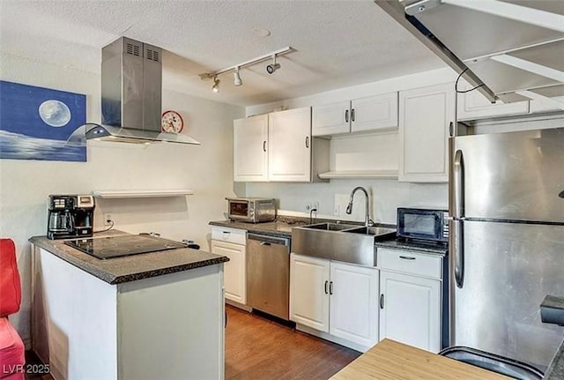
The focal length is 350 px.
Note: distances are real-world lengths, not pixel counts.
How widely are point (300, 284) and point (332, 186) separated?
1.11 meters

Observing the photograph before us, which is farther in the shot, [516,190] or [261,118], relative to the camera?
[261,118]

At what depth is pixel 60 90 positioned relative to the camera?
2904 mm

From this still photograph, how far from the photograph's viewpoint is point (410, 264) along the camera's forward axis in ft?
8.16

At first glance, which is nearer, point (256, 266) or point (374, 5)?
point (374, 5)

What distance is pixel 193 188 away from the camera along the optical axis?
390cm

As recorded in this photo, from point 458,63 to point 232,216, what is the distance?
3.25 metres

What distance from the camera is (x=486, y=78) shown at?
3.71 feet

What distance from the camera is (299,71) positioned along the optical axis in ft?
9.86

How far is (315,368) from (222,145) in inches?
104

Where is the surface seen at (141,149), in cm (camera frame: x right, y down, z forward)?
(-139, -40, 343)

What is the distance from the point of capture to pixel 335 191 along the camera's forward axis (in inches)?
143

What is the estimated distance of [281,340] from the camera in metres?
3.00

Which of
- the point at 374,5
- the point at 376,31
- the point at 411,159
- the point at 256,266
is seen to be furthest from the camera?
the point at 256,266

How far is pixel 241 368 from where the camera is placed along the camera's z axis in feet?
8.38

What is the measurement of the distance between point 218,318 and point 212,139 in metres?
2.51

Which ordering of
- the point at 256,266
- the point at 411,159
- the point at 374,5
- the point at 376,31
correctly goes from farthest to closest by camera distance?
the point at 256,266, the point at 411,159, the point at 376,31, the point at 374,5

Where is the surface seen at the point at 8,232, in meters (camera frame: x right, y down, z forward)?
(-2.10, 0.33, 2.67)

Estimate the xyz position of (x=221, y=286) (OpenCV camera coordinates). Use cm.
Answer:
(-35, 56, 202)

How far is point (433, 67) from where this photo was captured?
2834mm

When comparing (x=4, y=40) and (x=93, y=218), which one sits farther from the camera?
(x=93, y=218)

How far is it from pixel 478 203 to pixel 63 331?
2704 millimetres

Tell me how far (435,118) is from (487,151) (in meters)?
0.68
